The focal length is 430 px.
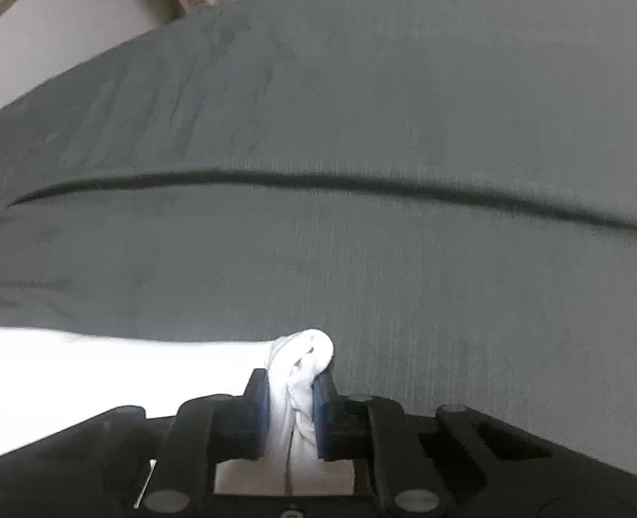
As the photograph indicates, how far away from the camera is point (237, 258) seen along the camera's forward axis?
0.699ft

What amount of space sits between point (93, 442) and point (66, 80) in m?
0.52

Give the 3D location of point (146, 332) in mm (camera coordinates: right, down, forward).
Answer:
(-88, 37, 206)

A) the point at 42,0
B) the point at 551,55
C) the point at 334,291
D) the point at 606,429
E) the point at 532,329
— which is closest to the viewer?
the point at 606,429

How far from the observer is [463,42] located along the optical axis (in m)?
0.25

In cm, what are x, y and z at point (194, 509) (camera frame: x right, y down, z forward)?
(-1.8, 3.6, 5.3)

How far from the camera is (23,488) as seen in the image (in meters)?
0.05

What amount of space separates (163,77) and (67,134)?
11.3 centimetres

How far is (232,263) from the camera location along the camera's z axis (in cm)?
21.2

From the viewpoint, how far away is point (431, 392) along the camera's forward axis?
0.15 meters

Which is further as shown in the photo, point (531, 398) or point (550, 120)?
point (550, 120)

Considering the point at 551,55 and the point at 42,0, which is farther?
the point at 42,0

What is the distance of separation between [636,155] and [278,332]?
0.674 ft

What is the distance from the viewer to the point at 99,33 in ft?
3.58

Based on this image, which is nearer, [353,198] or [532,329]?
[532,329]

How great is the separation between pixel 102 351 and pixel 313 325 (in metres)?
0.10

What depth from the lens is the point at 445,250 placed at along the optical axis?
0.600ft

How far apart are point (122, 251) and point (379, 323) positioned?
0.16 m

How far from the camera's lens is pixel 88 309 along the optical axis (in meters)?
0.23

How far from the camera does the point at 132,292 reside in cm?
22.3

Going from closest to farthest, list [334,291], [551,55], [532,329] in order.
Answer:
[532,329]
[334,291]
[551,55]

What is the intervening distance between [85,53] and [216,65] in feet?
3.44

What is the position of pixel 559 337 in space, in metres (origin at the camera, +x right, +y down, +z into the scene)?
(0.096, 0.030, 0.149)
